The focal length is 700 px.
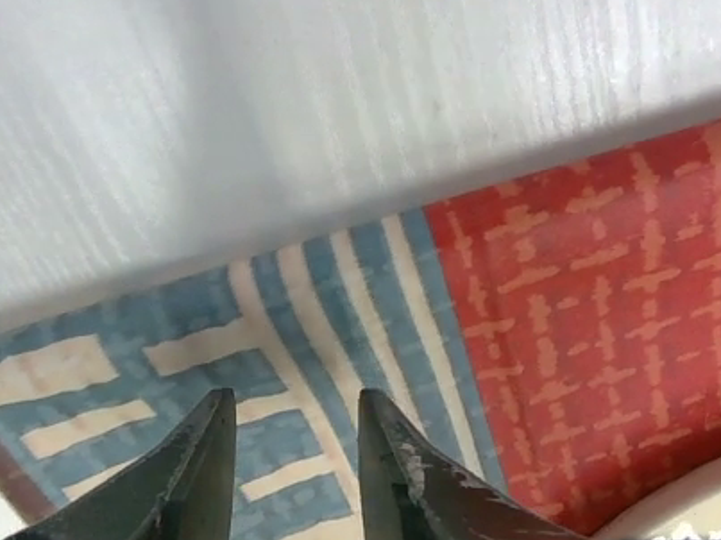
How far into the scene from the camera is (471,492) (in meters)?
0.09

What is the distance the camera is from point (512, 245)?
14.6cm

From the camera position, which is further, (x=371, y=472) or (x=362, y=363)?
(x=362, y=363)

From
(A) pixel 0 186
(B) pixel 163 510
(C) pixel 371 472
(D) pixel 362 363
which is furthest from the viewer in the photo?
(D) pixel 362 363

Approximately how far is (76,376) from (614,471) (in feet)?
0.45

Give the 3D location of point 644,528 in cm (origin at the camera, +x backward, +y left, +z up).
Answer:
(-18.0, -7.2, -6.6)

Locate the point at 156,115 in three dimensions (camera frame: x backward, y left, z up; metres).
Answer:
(-0.133, 0.039, 0.030)

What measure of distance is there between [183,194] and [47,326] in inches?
1.65

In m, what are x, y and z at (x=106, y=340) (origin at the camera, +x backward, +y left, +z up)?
(-0.148, 0.056, -0.016)

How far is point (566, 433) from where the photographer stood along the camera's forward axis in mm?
176

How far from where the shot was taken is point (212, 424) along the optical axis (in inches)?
4.59

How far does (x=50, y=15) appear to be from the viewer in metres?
0.12

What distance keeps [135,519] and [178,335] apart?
75 mm

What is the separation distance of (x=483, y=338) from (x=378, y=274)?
30 millimetres

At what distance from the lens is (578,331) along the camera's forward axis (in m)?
0.16

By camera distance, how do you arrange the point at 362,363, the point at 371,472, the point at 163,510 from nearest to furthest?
the point at 163,510, the point at 371,472, the point at 362,363

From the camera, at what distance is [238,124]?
0.14m

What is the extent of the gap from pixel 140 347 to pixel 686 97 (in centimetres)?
12.0

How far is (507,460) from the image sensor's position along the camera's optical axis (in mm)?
179

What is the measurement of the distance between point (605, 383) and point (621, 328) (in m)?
0.02

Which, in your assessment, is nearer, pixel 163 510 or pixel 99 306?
pixel 163 510

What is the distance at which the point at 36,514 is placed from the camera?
0.17 meters

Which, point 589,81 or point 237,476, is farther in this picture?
point 237,476
